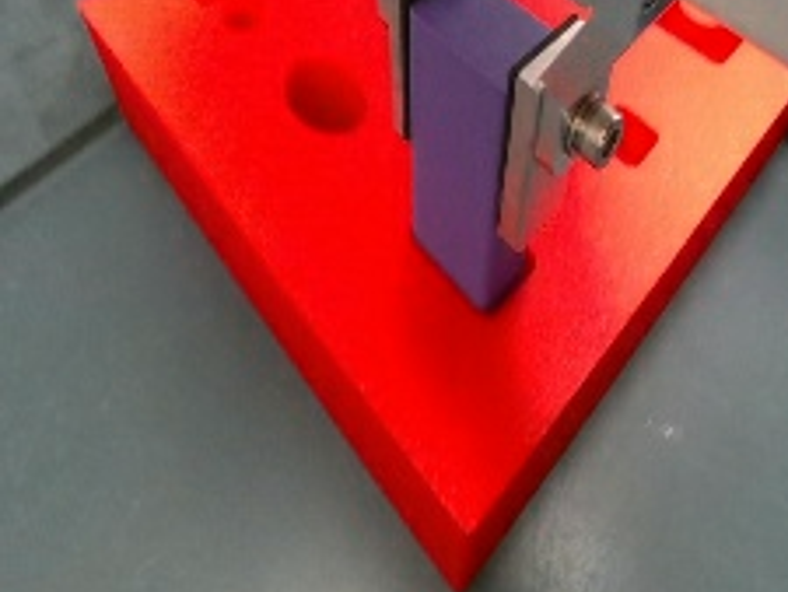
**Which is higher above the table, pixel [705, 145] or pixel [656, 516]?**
pixel [705, 145]

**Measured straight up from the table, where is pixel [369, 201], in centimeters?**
4.9 centimeters

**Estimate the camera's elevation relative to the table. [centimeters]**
18.5 centimeters

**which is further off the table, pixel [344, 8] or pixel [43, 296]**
pixel [344, 8]

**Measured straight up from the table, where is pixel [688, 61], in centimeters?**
5.0 centimeters

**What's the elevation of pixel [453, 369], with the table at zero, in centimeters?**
4.9 centimeters

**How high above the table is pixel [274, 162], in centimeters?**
5.0 centimeters

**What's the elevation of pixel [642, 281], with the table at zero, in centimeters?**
4.9 centimeters

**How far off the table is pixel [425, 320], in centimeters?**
4.9 centimeters

